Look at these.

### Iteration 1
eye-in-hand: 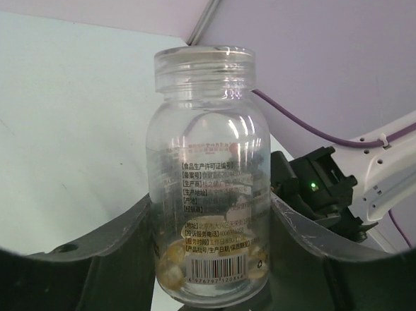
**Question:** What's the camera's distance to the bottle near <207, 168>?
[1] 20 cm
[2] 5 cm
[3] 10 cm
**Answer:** [3] 10 cm

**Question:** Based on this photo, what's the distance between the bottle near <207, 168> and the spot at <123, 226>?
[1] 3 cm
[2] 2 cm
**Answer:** [1] 3 cm

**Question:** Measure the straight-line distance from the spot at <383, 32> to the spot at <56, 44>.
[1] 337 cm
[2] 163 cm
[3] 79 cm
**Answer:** [3] 79 cm

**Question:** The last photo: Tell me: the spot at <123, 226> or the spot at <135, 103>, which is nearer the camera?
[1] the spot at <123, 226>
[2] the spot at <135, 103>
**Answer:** [1] the spot at <123, 226>


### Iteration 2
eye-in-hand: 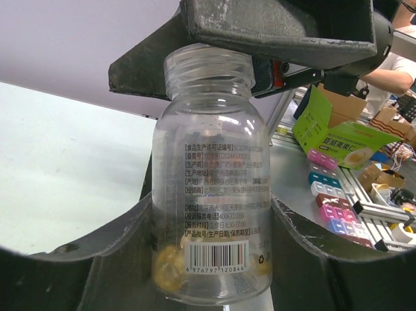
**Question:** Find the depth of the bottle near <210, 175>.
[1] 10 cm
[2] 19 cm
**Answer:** [1] 10 cm

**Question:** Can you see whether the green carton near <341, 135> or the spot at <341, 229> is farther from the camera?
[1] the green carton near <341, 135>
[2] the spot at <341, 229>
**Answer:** [1] the green carton near <341, 135>

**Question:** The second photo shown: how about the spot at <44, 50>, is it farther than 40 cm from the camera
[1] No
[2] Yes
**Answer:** [2] Yes

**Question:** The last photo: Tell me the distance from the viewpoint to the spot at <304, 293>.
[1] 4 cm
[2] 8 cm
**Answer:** [2] 8 cm

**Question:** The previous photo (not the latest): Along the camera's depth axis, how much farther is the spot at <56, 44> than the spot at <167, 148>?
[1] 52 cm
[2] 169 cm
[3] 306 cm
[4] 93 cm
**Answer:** [1] 52 cm

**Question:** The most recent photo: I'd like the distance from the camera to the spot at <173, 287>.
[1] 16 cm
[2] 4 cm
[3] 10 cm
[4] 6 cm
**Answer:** [3] 10 cm

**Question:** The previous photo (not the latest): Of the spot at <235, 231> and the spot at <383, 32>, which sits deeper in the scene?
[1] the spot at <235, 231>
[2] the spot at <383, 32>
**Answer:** [2] the spot at <383, 32>

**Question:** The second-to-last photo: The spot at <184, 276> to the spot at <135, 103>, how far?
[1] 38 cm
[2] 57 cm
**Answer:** [2] 57 cm

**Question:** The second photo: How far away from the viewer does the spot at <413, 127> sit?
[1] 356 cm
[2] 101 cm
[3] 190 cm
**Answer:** [1] 356 cm

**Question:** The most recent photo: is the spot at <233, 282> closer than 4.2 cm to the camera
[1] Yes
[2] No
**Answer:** [2] No

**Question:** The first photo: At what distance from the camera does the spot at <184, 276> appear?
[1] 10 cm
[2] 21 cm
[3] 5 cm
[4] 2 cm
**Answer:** [1] 10 cm

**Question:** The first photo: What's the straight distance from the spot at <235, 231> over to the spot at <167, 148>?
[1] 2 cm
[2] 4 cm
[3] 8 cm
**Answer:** [2] 4 cm

